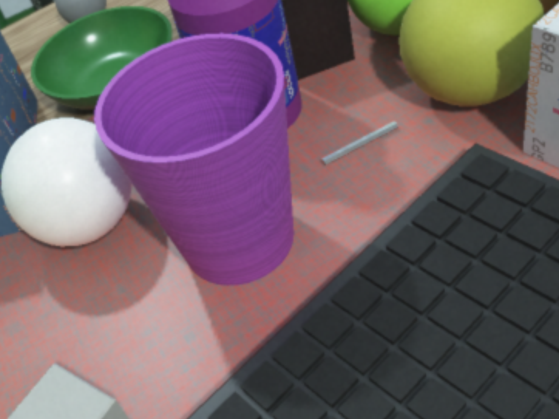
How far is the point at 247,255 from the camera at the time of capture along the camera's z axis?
34.7 cm

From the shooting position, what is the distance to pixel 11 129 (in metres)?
0.437

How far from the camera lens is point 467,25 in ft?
1.218

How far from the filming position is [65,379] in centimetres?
30.1

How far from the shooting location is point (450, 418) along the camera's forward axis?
285mm

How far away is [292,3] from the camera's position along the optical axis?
1.399 feet

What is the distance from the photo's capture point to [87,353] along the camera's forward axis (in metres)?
0.354

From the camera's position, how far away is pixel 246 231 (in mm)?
332
